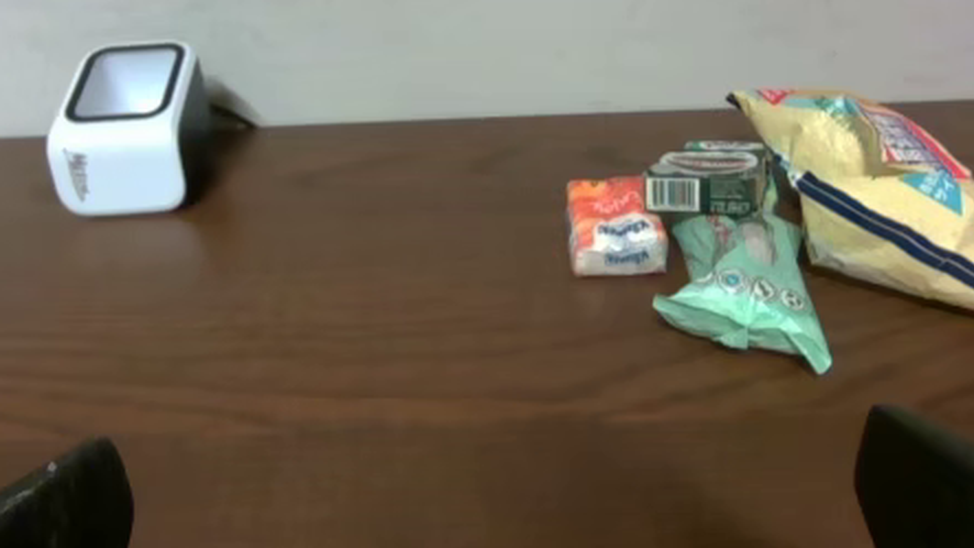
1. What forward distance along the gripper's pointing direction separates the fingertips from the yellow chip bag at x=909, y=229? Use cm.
24.6
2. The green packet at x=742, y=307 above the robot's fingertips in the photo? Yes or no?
yes
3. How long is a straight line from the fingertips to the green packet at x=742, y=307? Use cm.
27.4
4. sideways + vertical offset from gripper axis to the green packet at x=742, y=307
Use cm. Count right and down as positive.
(12.5, 10.3)
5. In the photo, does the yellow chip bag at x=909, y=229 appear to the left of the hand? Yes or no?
no
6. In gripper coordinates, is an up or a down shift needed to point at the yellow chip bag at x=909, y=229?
down
